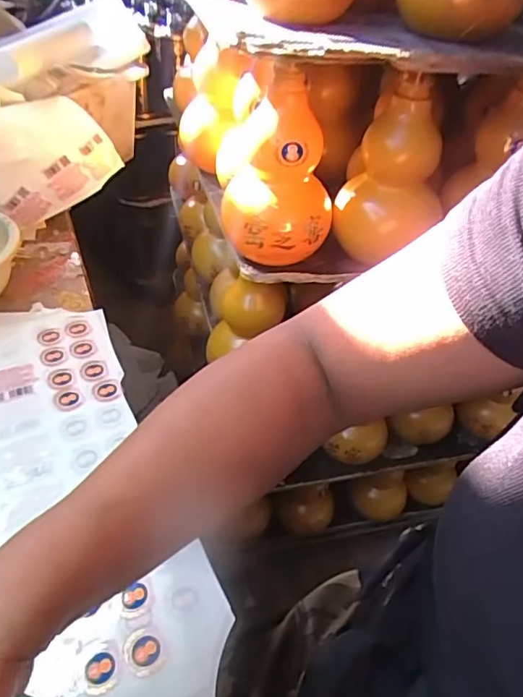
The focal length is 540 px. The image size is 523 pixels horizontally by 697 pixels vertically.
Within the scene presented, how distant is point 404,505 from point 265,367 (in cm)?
72.4

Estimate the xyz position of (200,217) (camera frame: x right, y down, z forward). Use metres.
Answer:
(-0.092, -0.199, 0.823)

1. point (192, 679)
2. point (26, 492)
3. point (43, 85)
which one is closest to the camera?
point (192, 679)

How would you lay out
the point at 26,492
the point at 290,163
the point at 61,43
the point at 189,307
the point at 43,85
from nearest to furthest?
the point at 26,492 < the point at 290,163 < the point at 43,85 < the point at 61,43 < the point at 189,307

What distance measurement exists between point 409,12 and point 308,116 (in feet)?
0.361

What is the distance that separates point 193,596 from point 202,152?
1.631ft

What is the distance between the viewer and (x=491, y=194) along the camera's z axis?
0.241 m

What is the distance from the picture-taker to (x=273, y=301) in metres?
0.569

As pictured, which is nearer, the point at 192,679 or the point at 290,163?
the point at 192,679

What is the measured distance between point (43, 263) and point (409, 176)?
42.9 cm

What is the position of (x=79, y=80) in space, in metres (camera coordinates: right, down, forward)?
(-0.224, -0.330, 0.671)

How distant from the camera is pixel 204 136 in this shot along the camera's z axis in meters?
0.628

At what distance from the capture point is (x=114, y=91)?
2.393 ft

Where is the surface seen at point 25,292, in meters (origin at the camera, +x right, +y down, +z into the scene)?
(-0.260, -0.062, 0.602)

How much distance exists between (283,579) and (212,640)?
66.5cm

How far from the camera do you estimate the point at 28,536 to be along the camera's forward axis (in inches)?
8.50

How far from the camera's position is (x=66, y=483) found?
407mm

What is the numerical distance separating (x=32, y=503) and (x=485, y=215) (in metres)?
0.354

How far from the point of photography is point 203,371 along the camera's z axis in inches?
11.86

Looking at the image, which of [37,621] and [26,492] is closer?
[37,621]

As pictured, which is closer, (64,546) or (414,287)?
(64,546)

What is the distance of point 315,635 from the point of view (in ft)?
1.333

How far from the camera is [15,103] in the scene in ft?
1.988
